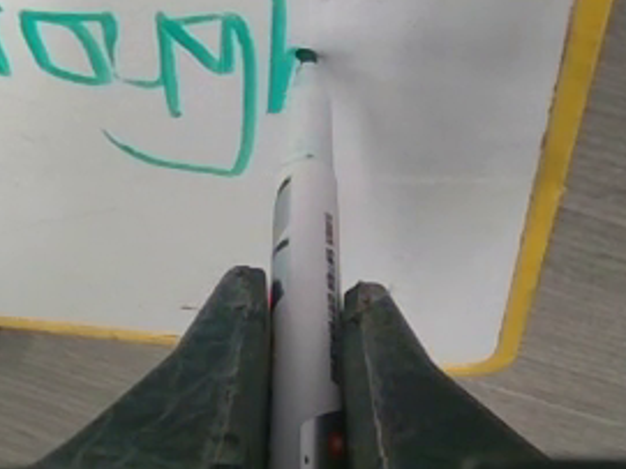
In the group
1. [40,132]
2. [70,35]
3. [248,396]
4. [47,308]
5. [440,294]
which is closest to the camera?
[248,396]

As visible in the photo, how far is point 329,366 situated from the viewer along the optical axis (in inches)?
4.64

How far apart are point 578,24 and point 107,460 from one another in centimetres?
11.3

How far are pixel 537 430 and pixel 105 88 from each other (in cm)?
20.0

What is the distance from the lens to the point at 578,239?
1.057 feet

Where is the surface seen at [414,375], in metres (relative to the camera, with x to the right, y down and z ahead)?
(0.010, 0.014, 0.103)

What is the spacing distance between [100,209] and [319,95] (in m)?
0.094

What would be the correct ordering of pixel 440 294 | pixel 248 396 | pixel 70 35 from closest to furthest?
1. pixel 248 396
2. pixel 70 35
3. pixel 440 294

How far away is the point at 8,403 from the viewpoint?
0.358 metres

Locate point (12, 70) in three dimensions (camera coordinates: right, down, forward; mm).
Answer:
(-60, -33, 200)

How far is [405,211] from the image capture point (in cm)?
22.6

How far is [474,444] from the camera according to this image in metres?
0.086

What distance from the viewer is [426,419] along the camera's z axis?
0.299 feet

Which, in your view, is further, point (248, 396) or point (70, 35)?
point (70, 35)

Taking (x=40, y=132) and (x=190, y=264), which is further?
(x=190, y=264)

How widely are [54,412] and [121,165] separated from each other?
15.7 cm

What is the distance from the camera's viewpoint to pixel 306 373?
0.116 meters

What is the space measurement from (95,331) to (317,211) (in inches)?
7.78

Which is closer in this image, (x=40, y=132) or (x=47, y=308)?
(x=40, y=132)

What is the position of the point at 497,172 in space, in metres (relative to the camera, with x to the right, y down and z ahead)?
(0.038, -0.013, 0.205)

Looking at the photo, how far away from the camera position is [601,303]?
324 millimetres

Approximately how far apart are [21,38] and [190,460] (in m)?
0.130

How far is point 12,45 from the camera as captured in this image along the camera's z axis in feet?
0.633
